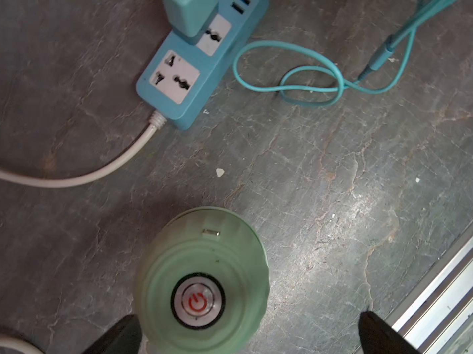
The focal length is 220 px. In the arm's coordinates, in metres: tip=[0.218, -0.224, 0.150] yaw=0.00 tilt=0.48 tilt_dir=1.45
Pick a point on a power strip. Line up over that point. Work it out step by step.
Power strip: pixel (185, 69)
Going straight down, the gripper lands at: (245, 295)
Error right in the picture ≈ -0.049 m
Error up in the picture ≈ 0.159 m
Picture right, in the arm's axes = (cos(yaw), sin(yaw)) = (cos(0.00), sin(0.00)) = (1.000, 0.000)
Picture up, in the arm's axes = (-sin(yaw), cos(yaw)) = (0.000, 1.000)
Move = error right × picture right + error up × picture up = -0.049 × (1.000, 0.000) + 0.159 × (0.000, 1.000) = (-0.049, 0.159) m
New position = tip + move = (0.218, -0.224) + (-0.049, 0.159) = (0.169, -0.065) m
Distance to move = √((-0.049)² + 0.159²) = 0.166 m
Lined up to begin with (within 0.02 m)? 0.166 ≥ 0.02, so no
